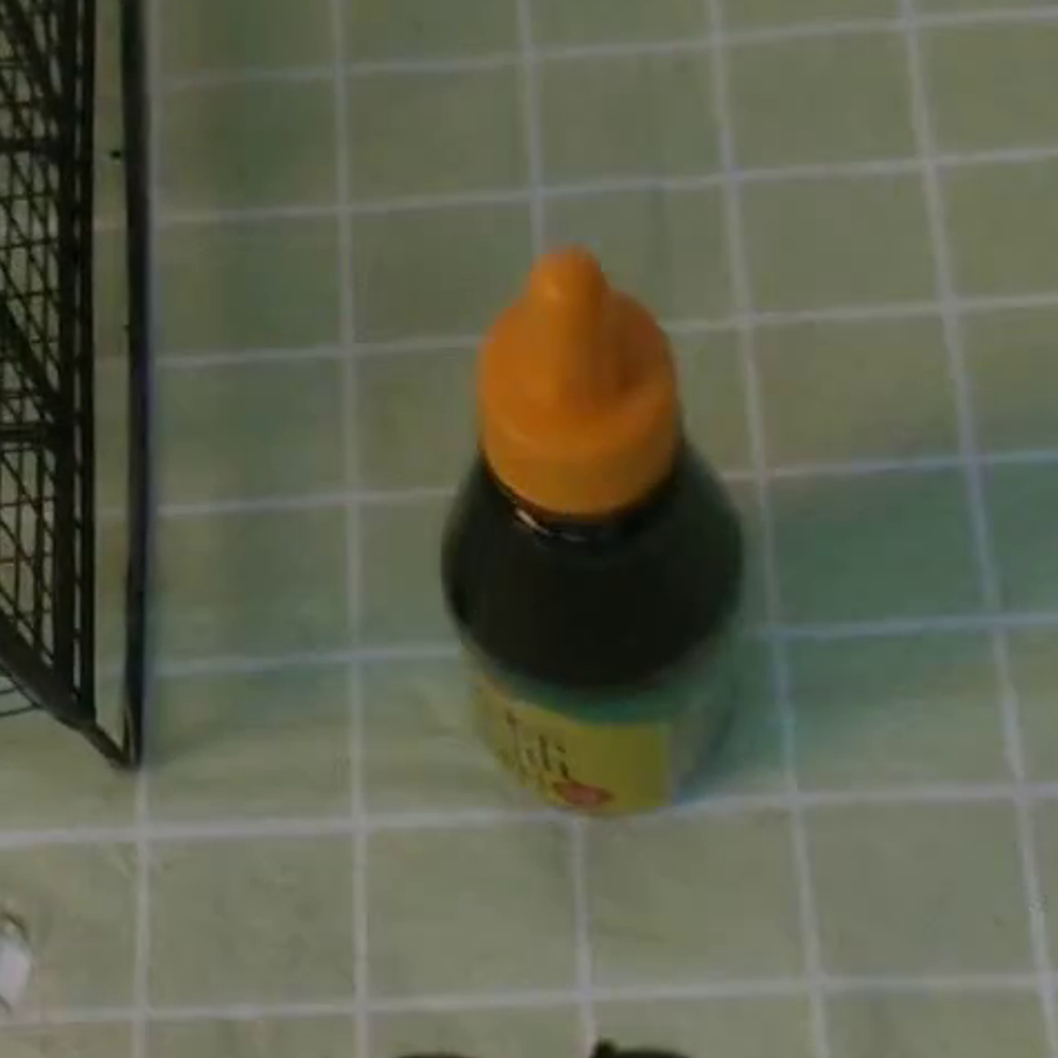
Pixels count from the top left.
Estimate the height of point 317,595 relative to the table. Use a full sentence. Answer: Point 317,595 is 0.0 centimetres above the table.
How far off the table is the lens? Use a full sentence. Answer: The lens's height over the table is 43.4 centimetres.
